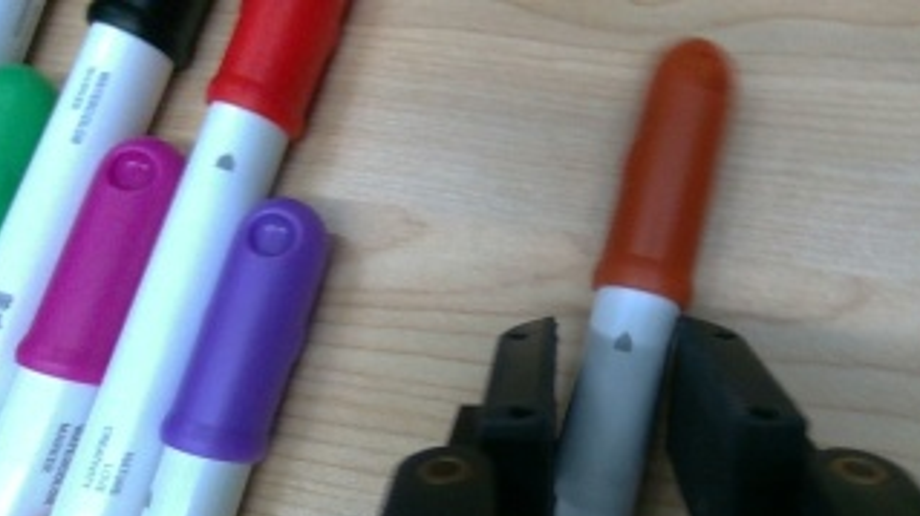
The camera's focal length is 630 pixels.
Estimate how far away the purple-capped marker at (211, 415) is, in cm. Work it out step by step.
Actual size ≈ 1.6 cm
Endpoints: (174, 403), (267, 435)
Apparent size = √((267 − 174)² + (435 − 403)²) = 98 px
Distance from the camera = focal length × actual size ÷ apparent size = 630 × 1.6 ÷ 98 = 10.3 cm
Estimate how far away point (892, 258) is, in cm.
11.1
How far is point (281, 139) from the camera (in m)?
0.118
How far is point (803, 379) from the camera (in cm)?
11.0
